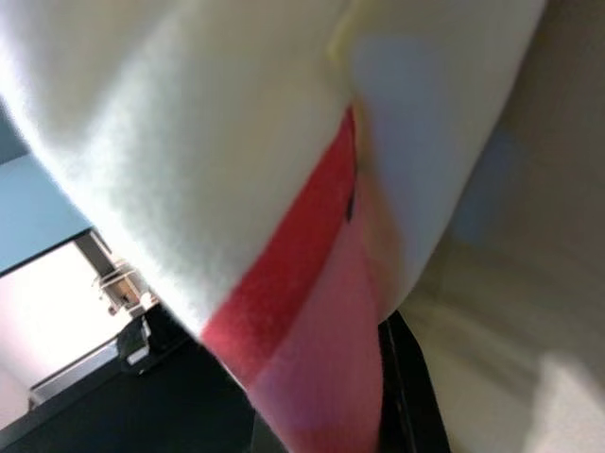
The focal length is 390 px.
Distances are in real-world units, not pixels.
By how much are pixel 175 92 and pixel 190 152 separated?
1.1cm

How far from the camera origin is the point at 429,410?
66 mm

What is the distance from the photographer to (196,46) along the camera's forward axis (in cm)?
6.7

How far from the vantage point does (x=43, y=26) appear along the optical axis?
0.069 metres

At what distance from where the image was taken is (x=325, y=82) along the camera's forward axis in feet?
0.219

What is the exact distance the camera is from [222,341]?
0.064 m

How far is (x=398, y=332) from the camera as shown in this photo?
0.074m

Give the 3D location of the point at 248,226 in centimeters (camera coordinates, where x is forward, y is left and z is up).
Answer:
(7.1, 1.1, 0.0)

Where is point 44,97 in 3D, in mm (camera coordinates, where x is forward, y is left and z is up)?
(70, 47, 23)

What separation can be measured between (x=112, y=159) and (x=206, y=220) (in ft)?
0.063

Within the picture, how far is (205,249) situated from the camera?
68mm

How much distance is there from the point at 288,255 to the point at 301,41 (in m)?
0.037

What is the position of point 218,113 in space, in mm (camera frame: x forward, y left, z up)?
(68, 15, 20)

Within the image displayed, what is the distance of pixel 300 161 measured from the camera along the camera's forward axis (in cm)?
6.5

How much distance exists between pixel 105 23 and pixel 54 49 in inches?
0.40

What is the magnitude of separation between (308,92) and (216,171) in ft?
0.069

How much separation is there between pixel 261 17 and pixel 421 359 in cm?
6.8

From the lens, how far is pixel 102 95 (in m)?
0.068
